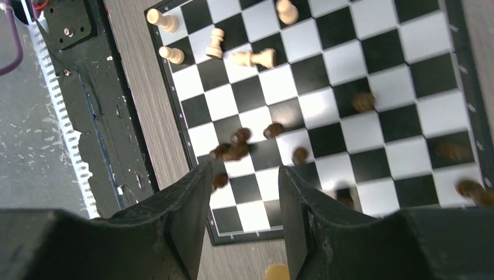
Query: Going sideways, which direction moves the gripper toward the light tan pawn at [170, 53]: right or left?
Result: left
Query: With the gripper held still, would the board at [360, 46] need to move right to line up with it? Write 1 for yes and 0 for no.
Result: 0
Query: With a forward move of 20 cm, do the fingertips end up beyond where they'd be level with the board at [360, 46]? Write 1 for yes and 0 for no.
Result: 1
